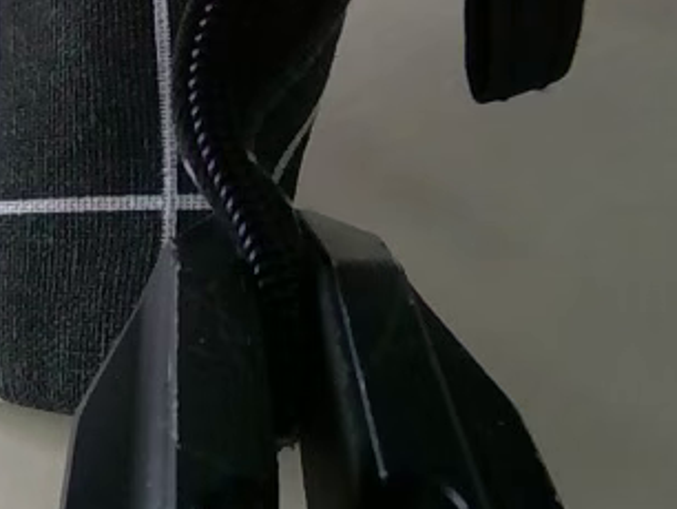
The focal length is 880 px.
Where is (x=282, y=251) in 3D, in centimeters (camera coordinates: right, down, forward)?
(-0.5, 0.0, 8.2)

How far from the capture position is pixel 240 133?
88mm

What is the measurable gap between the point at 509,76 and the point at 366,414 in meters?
0.06

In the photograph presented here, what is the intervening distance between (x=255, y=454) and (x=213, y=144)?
0.04m

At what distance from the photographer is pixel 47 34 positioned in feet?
0.41

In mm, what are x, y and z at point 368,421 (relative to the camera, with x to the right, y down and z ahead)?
(2, 12, 65)

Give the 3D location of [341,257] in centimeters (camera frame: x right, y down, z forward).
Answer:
(0.0, 0.0, 8.0)

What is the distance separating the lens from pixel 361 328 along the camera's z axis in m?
0.07

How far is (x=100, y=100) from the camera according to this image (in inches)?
4.76

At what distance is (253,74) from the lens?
91mm

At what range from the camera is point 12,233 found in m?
0.13

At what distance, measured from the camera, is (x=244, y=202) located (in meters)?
0.08

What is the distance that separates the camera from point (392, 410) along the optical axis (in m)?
0.07

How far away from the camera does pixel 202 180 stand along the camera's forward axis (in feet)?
0.29
